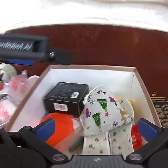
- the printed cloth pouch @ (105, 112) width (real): 14 centimeters
